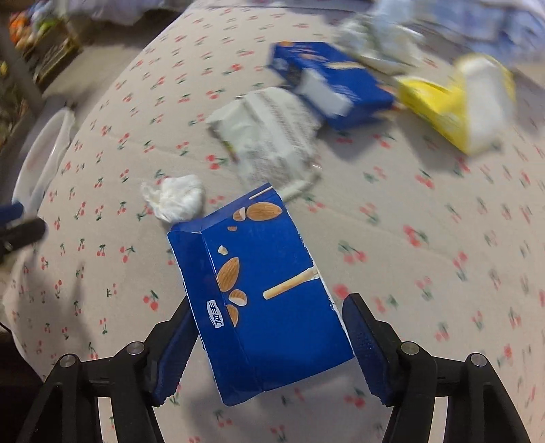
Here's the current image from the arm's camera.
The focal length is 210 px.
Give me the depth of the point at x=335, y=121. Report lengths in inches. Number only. 6.4
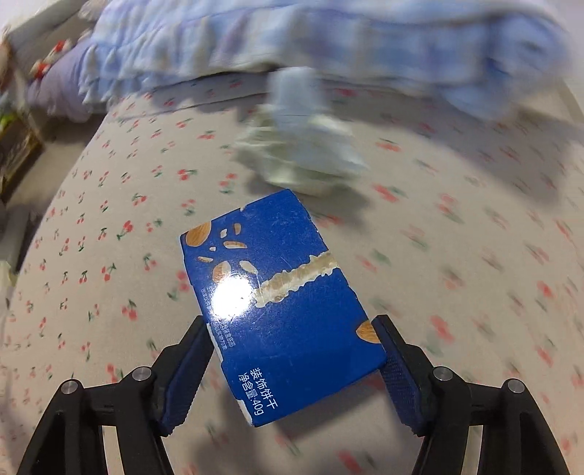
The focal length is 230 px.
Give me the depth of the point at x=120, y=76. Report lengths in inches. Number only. 8.4
